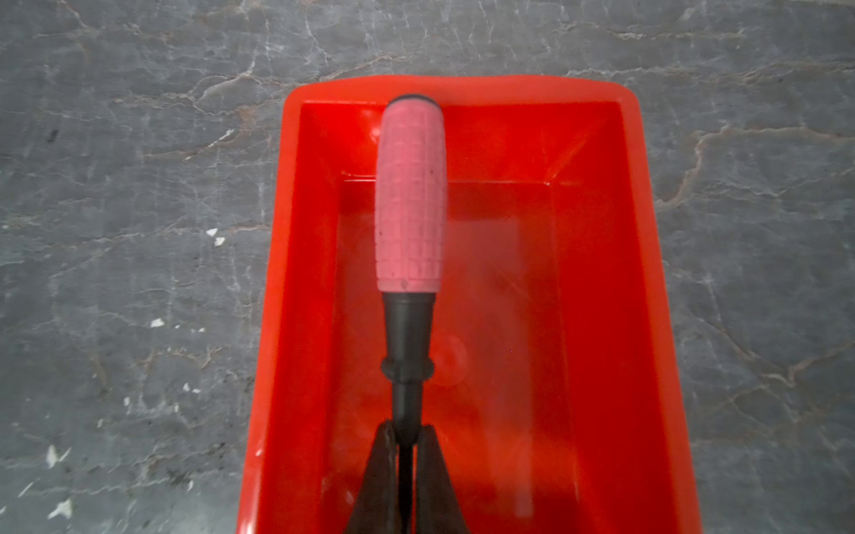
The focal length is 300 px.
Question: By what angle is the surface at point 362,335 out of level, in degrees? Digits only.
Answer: 1

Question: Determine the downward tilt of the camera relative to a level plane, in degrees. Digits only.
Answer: 78

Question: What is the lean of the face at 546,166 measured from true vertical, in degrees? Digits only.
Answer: 2

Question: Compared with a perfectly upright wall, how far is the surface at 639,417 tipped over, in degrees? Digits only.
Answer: 1

